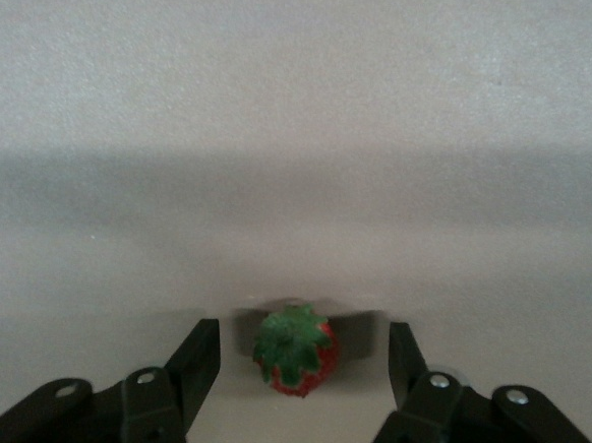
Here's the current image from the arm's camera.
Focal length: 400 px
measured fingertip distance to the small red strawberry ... 24 millimetres
